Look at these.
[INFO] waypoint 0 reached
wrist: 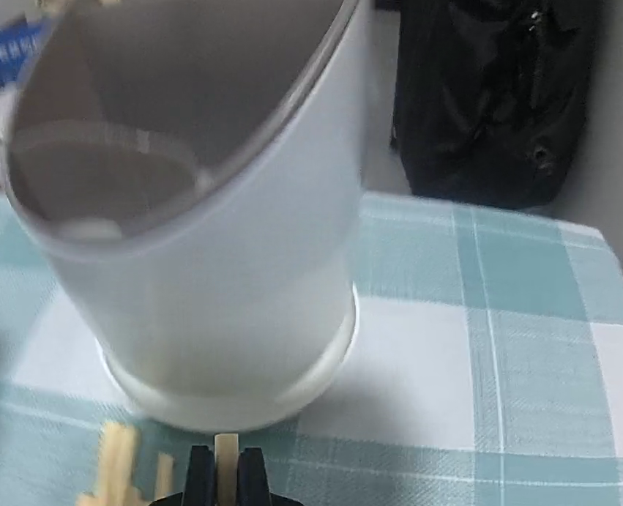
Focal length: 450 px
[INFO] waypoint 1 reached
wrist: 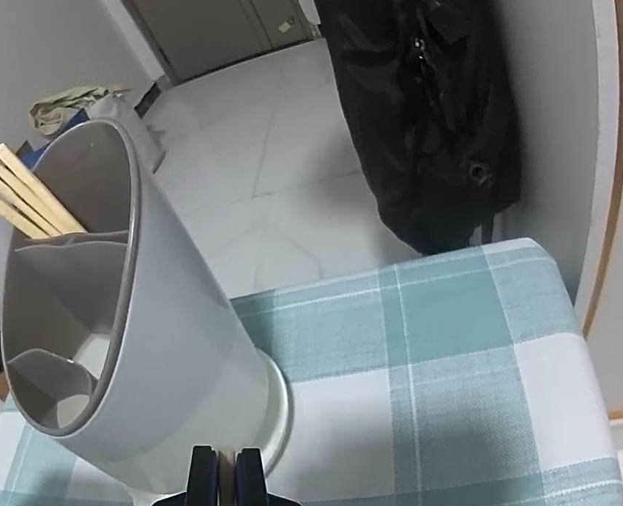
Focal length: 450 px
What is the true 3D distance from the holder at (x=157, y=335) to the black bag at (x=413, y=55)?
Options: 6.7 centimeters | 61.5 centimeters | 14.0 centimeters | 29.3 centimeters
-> 29.3 centimeters
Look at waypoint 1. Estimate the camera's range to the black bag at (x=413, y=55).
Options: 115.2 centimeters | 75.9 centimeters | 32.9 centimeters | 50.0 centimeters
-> 32.9 centimeters
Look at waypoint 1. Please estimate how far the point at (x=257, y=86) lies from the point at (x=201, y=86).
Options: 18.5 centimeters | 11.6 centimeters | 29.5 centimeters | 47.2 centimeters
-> 47.2 centimeters
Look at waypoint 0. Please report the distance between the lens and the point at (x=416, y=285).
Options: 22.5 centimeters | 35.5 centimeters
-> 22.5 centimeters
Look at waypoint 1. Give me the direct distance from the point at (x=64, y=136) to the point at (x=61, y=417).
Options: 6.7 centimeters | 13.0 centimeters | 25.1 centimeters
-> 13.0 centimeters
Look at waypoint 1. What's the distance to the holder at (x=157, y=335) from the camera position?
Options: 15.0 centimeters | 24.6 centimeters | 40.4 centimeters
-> 15.0 centimeters
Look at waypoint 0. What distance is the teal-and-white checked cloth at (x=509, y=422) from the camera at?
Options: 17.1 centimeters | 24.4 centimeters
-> 17.1 centimeters
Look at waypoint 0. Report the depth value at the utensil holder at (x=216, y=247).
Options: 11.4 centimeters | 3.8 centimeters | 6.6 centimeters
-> 11.4 centimeters
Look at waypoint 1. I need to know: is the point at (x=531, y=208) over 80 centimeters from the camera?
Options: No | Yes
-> No
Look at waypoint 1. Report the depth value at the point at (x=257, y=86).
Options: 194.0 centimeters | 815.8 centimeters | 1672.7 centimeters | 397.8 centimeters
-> 194.0 centimeters
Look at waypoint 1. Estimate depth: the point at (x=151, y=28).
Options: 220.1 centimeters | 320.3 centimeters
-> 220.1 centimeters
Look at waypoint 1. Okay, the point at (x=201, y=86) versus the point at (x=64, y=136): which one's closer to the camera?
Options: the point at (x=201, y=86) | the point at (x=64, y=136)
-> the point at (x=64, y=136)
